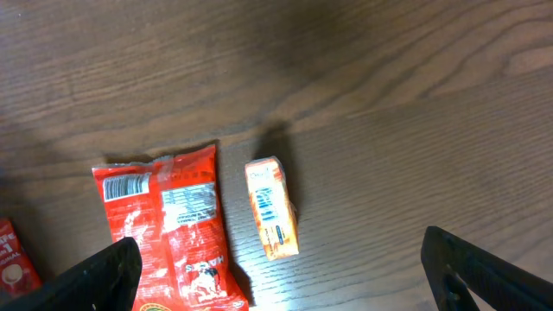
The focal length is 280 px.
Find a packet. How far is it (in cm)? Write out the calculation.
Location: (271, 206)
Endpoints: (259, 160), (285, 257)
Size in the image = √((285 - 259)² + (257 - 160)²) = 100 px
Physical size ≈ 7.6 cm
Distance from the camera = focal length × physical size / size in the image = 280 × 7.6 / 100 = 21.3 cm
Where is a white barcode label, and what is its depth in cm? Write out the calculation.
Location: (123, 186)
Endpoints: (104, 190), (148, 181)
Size in the image = √((148 - 104)² + (190 - 181)²) = 45 px
Physical size ≈ 4.0 cm
Distance from the camera = focal length × physical size / size in the image = 280 × 4.0 / 45 = 24.9 cm
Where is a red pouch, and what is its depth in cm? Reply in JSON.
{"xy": [158, 194], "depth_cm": 23.2}
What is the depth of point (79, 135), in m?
0.265
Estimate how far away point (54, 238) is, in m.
0.267
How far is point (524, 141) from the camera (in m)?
0.252
